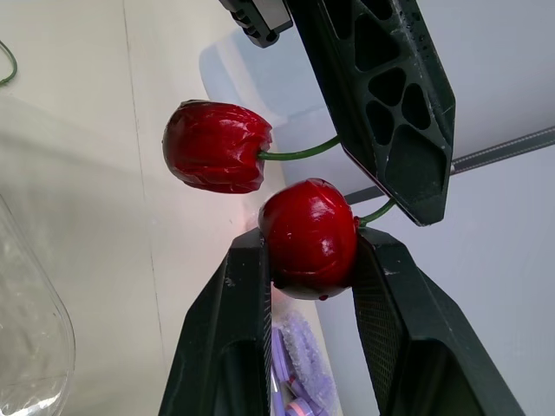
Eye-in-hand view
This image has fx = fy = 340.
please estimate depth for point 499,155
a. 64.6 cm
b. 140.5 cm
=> a
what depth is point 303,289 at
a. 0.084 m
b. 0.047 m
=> a
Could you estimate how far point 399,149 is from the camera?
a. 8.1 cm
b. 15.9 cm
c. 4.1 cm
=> a
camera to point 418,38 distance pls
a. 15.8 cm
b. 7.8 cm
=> b
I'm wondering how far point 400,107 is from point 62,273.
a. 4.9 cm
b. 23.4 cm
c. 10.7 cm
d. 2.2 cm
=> b
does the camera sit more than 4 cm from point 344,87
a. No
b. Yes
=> b
